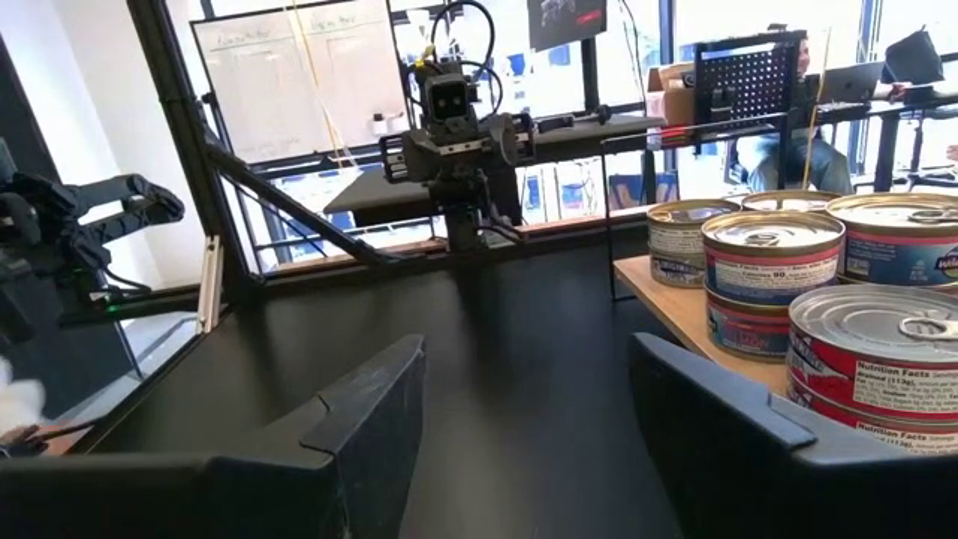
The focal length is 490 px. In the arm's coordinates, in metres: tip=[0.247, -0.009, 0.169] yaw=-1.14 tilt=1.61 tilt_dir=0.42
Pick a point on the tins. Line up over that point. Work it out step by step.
Tins: pixel (838, 300)
Going straight down, the gripper lands: below the picture
Gap right in the picture ≈ 0.176 m
Gap up in the picture ≈ 0.150 m
Picture right, in the arm's axes = (cos(yaw), sin(yaw)) = (cos(-1.14), sin(-1.14)) = (0.418, -0.909)
Picture up, in the arm's axes = (-sin(yaw), cos(yaw)) = (0.909, 0.418)
Move = gap right * picture right + gap up * picture up = 0.176 * (0.418, -0.909) + 0.150 * (0.909, 0.418) = (0.210, -0.097) m
New position = tip + move = (0.247, -0.009) + (0.210, -0.097) = (0.457, -0.106) m
Length of the move = sqrt(0.210^2 + (-0.097)^2) = 0.231 m
Already lined up (within 0.02 m)? 0.231 >= 0.02, so no
